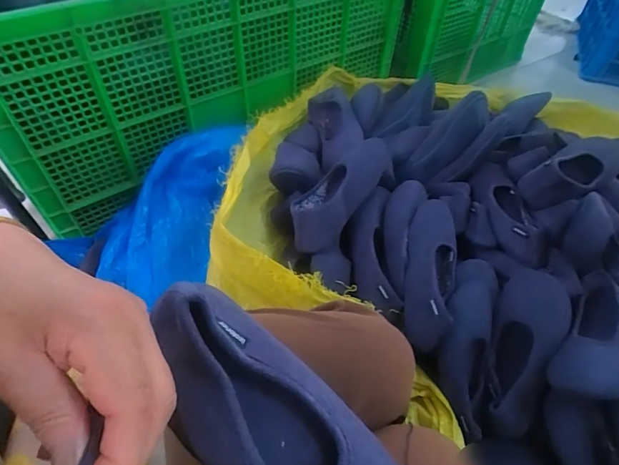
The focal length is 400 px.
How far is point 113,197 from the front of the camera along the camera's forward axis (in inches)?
35.85

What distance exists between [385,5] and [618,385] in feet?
3.181

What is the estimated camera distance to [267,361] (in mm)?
286

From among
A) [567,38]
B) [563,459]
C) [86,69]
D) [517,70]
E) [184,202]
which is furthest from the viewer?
[567,38]

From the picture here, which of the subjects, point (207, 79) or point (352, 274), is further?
point (207, 79)

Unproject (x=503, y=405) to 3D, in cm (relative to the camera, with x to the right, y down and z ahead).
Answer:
(29.0, 25.8, 60.1)

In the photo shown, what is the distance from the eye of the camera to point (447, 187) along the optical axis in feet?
2.635

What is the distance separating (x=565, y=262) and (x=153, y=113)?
33.33 inches

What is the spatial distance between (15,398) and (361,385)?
0.235 metres

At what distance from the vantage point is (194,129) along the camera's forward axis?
3.062 feet

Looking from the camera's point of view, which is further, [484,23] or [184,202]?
[484,23]

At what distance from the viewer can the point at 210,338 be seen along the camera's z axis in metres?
0.273

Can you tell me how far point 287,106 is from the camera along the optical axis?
0.887 metres

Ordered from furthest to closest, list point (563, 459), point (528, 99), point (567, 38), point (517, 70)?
point (567, 38)
point (517, 70)
point (528, 99)
point (563, 459)

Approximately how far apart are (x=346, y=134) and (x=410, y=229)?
0.925 ft

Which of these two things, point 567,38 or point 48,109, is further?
point 567,38

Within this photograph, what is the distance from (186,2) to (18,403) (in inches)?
30.34

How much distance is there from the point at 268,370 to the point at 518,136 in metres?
0.859

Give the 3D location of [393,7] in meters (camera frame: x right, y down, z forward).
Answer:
(0.225, -0.603, 1.079)

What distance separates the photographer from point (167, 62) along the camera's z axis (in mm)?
804

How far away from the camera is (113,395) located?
0.543 feet

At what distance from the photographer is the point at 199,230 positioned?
84.0cm

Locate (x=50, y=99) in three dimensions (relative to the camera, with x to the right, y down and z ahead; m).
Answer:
(-0.462, -0.238, 0.717)
